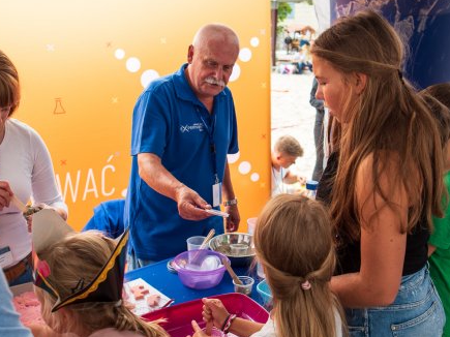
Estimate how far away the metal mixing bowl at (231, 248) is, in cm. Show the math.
Edges: (210, 246), (252, 246)
True size ≈ 22.6 cm
Size in pixels = 252 - 210 = 42 px
Focal length ≈ 480 px
Depth = focal length · true size / size in pixels = 480 · 22.6 / 42 = 258.3 cm
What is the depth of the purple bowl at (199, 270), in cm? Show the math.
Edges: (173, 269), (226, 269)
True size ≈ 24.7 cm
Size in pixels = 226 - 173 = 53 px
Depth = focal length · true size / size in pixels = 480 · 24.7 / 53 = 223.7 cm
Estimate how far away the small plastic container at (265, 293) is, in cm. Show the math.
Edges: (260, 281), (270, 309)
True size ≈ 13.2 cm
Size in pixels = √((270 - 260)² + (309 - 281)²) = 30 px
Depth = focal length · true size / size in pixels = 480 · 13.2 / 30 = 211.2 cm
